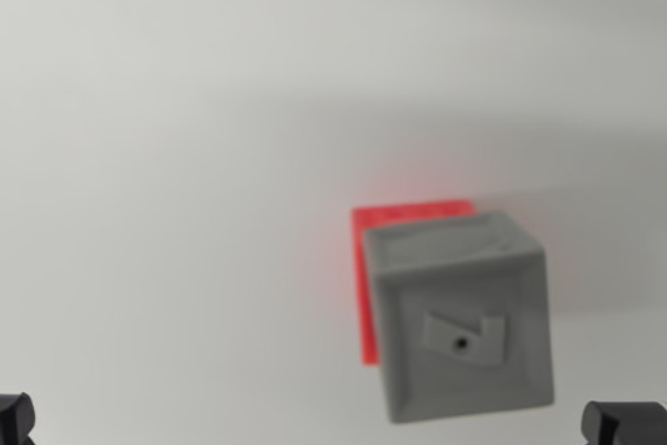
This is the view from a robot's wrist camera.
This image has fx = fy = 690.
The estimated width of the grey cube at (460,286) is 6 cm.
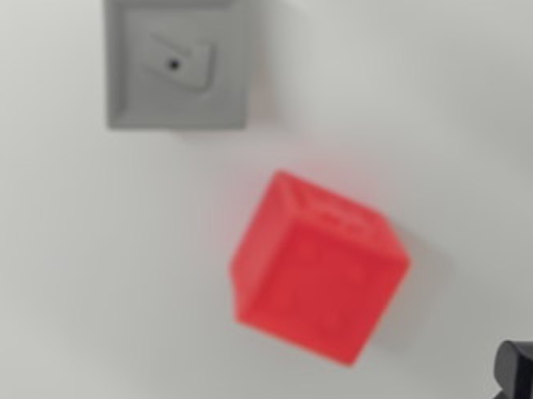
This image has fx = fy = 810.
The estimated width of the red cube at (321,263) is 7 cm.
